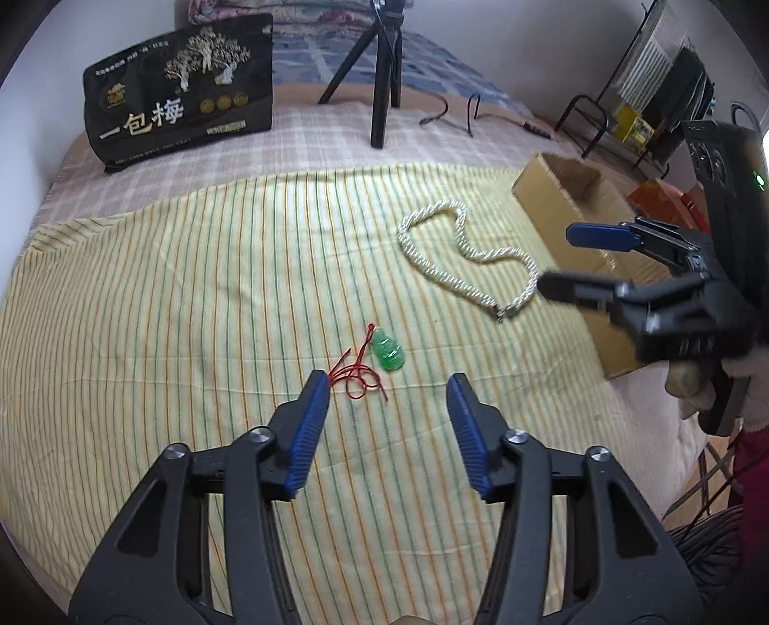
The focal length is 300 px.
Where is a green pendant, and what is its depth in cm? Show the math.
Position in the image: (388, 354)
Edge pixels: (371, 337), (401, 367)
Apparent size = √((401 − 371)² + (367 − 337)²) = 42 px
True size ≈ 2.8 cm
Distance from the camera = focal length × true size / apparent size = 300 × 2.8 / 42 = 20.0 cm
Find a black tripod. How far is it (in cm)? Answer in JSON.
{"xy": [380, 73], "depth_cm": 26.9}
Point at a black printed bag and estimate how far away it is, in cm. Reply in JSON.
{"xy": [177, 91], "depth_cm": 19.7}
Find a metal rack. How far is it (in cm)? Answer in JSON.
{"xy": [587, 99], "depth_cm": 120.8}
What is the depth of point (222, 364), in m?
0.164
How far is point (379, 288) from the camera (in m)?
0.216
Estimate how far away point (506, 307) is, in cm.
23.1
